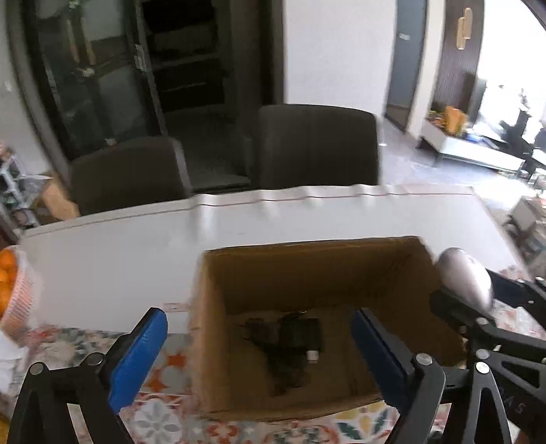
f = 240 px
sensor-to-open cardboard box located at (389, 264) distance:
25.0 centimeters.
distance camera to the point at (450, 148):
184.8 centimeters.
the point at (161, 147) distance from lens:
48.1 centimeters.
